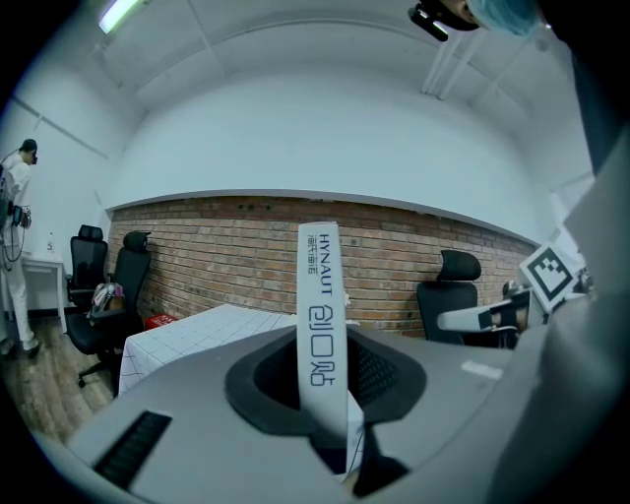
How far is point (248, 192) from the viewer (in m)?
0.794

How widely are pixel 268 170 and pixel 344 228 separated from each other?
550mm

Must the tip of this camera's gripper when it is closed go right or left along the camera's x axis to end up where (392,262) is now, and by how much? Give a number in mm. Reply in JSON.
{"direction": "right", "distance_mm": 437}

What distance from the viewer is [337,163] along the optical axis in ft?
2.450

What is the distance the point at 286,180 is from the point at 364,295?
0.772 metres

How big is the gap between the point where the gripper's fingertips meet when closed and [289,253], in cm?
75.6

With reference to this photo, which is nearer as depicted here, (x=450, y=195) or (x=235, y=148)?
(x=450, y=195)

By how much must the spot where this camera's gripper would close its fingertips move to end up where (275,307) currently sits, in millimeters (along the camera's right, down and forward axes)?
(-249, 271, 705)

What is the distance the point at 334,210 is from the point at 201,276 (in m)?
0.977

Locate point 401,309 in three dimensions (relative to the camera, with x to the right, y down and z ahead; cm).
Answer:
(50.4, 34.7, 78.9)

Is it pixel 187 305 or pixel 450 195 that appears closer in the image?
pixel 450 195

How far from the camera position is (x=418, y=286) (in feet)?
2.318

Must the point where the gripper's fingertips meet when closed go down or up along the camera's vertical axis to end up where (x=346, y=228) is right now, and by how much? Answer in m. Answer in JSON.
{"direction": "up", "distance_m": 0.187}

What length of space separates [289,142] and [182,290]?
1.252 meters

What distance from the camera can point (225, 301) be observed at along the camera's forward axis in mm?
829

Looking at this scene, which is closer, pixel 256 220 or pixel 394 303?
pixel 394 303

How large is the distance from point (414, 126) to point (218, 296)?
1.773 meters

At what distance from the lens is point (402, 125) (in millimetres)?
750

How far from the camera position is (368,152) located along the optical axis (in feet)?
2.445

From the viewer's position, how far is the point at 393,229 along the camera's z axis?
0.841m

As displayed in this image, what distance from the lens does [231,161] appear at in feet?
2.571

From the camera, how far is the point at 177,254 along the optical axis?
0.879m

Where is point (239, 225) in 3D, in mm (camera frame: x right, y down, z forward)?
(-491, -165, 878)

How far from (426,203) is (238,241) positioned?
114.1cm

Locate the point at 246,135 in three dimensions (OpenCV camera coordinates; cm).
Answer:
(-47.6, -79.2, 80.3)
